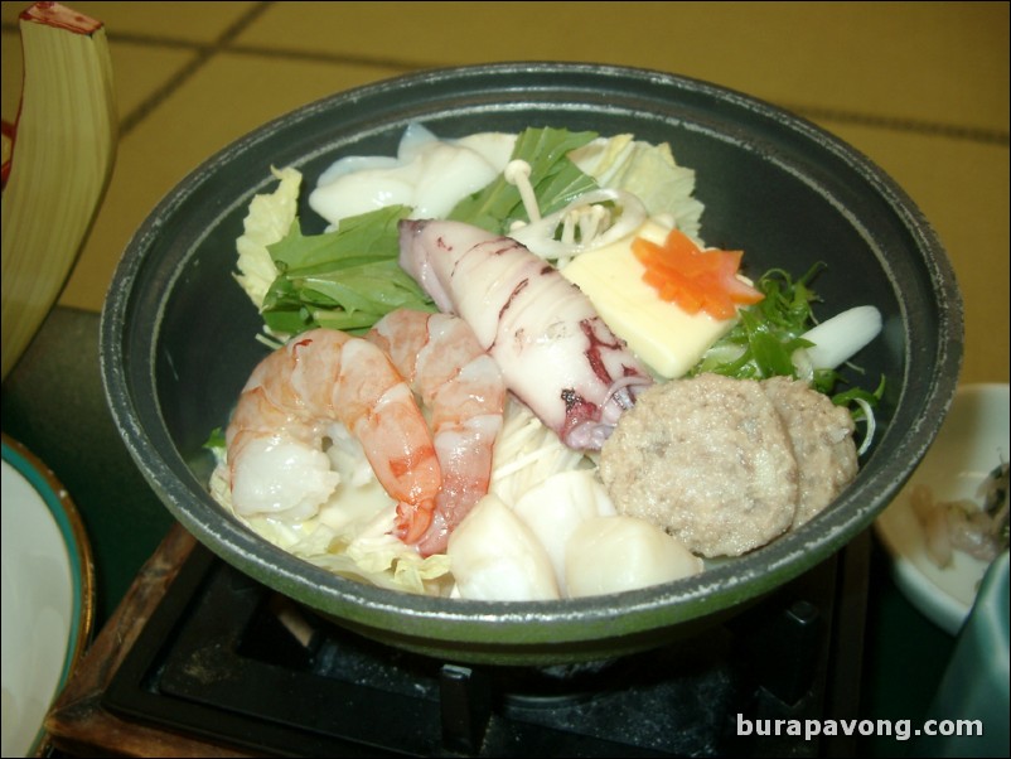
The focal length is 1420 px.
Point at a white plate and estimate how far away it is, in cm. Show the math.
Position in the image: (948, 482)
Edge pixels: (920, 610), (981, 386)
Span in pixels = √((981 − 920)² + (610 − 386)²) = 232 px
Actual span ≈ 7.0 cm
Depth = focal length × actual span / span in pixels = 1420 × 7.0 / 232 = 42.8 cm
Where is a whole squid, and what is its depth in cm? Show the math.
Position in the image: (528, 325)
Edge pixels: (407, 220), (619, 414)
Span in pixels = √((619 − 407)² + (414 − 220)²) = 287 px
Actual span ≈ 6.6 cm
Depth = focal length × actual span / span in pixels = 1420 × 6.6 / 287 = 32.7 cm
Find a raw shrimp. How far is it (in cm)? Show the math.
Position in the image: (450, 405)
Edge pixels: (430, 314), (445, 549)
Span in pixels = √((445 − 430)² + (549 − 314)²) = 235 px
Actual span ≈ 5.3 cm
Depth = focal length × actual span / span in pixels = 1420 × 5.3 / 235 = 32.0 cm
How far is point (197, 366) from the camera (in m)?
0.335
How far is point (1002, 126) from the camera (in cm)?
56.6
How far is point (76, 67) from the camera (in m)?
0.316
